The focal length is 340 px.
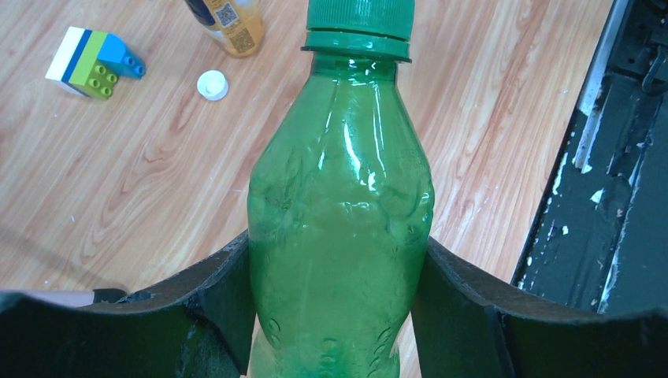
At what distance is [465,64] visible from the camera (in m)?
0.346

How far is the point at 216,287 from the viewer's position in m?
0.082

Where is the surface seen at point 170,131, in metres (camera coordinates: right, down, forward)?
(-0.179, -0.064, 0.358)

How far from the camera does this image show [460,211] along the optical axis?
31.1 cm

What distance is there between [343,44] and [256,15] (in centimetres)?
29.8

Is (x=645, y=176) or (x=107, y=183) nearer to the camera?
(x=645, y=176)

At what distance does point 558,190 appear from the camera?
307mm

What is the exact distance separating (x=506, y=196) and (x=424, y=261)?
0.234m

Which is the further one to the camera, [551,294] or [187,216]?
[187,216]

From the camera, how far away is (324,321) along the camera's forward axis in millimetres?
98

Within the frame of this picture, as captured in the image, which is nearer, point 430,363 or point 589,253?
point 430,363

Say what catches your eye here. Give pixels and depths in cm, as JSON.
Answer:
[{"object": "green bottle", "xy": [339, 213], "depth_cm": 9.1}]

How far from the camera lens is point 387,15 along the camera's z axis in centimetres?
8.7

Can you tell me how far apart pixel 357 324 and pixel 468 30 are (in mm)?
355

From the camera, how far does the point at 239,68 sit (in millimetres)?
369

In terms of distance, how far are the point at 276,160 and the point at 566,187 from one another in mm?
307

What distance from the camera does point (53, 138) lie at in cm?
37.0

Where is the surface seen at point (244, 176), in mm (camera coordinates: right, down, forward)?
(-95, -16, 338)
